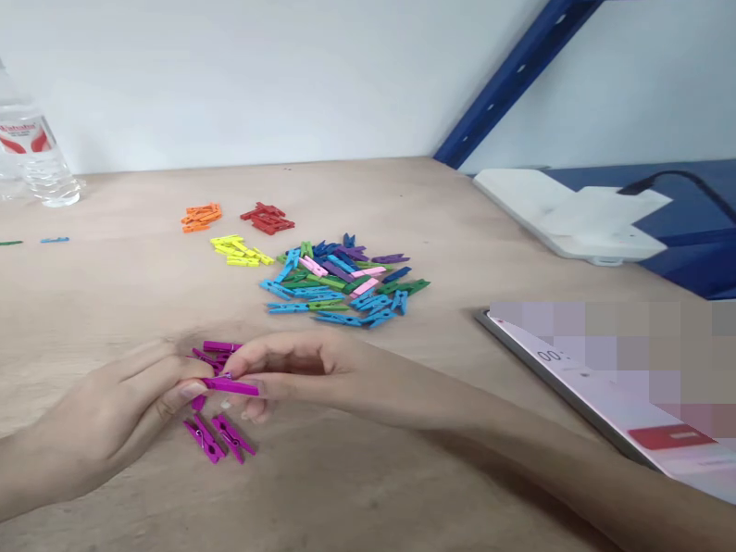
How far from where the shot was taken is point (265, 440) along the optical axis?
0.200m

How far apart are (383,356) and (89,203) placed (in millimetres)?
429

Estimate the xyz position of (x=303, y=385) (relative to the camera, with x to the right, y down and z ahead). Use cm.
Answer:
(-3.0, 7.7, 16.8)

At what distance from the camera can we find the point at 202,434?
0.177 meters

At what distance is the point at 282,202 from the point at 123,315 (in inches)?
11.90

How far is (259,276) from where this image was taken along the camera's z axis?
1.010 ft

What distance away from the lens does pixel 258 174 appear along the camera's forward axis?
1.594 ft

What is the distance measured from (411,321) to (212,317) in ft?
0.576

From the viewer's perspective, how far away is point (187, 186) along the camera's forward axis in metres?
0.397

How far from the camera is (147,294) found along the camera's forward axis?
240mm

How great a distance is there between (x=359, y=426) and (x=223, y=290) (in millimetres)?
170

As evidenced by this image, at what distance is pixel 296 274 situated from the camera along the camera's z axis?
0.322 meters

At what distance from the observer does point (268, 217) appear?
0.383 meters

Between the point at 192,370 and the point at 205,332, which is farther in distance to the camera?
the point at 205,332

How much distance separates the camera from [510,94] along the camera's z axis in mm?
595

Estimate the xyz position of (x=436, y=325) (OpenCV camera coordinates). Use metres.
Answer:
(0.051, 0.056, 0.336)

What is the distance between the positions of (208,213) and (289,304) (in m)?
0.202

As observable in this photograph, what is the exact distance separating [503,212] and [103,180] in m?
0.588

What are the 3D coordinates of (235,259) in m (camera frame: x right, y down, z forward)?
(-0.126, -0.023, 0.310)
